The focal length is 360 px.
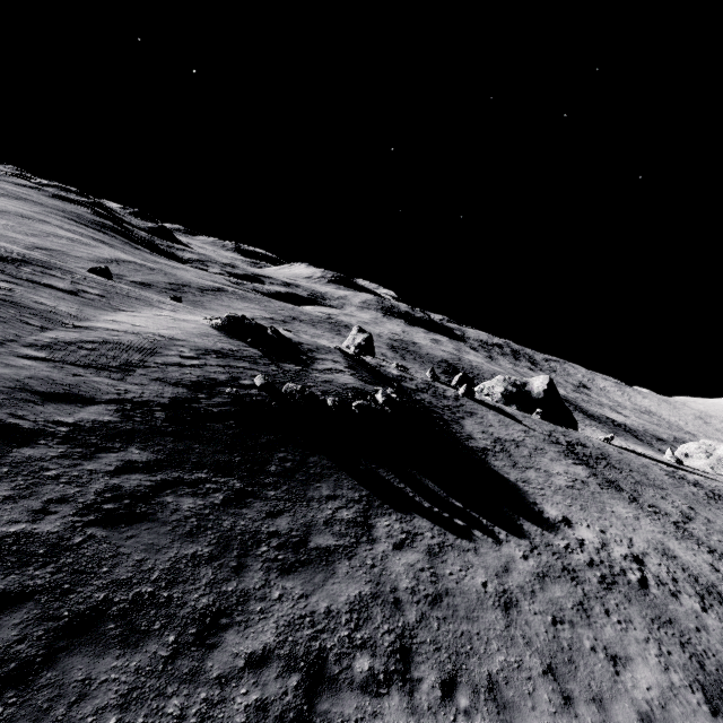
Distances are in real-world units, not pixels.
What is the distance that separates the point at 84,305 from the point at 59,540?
53.5 feet

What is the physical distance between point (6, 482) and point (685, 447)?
95.5m

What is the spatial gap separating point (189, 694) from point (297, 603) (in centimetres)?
274

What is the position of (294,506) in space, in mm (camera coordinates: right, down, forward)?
(-2112, 4561, 11359)

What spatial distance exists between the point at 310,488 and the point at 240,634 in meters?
5.70

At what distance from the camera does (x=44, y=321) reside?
15406mm

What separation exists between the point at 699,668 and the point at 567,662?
5332 mm

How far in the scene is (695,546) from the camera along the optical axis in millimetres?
20875

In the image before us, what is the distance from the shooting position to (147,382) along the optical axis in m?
14.4

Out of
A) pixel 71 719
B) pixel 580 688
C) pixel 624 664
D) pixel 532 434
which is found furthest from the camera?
pixel 532 434

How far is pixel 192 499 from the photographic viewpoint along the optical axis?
31.5ft

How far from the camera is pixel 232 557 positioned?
27.9ft

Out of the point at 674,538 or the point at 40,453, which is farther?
the point at 674,538

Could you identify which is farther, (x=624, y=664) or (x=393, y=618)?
(x=624, y=664)

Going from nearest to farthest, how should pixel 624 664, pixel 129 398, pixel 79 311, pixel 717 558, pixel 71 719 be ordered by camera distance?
pixel 71 719, pixel 624 664, pixel 129 398, pixel 79 311, pixel 717 558

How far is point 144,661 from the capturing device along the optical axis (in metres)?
5.79

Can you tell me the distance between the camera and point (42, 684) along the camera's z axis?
4.97 meters

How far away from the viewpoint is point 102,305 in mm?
20234

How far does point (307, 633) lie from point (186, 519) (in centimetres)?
389

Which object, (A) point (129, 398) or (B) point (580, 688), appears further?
(A) point (129, 398)

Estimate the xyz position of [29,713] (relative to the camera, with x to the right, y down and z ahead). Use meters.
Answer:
(-4.27, 4.53, 4.66)

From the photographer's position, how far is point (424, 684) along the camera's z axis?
7516 mm

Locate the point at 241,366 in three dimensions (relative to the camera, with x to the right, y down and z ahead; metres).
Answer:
(-6.21, 0.26, 18.66)
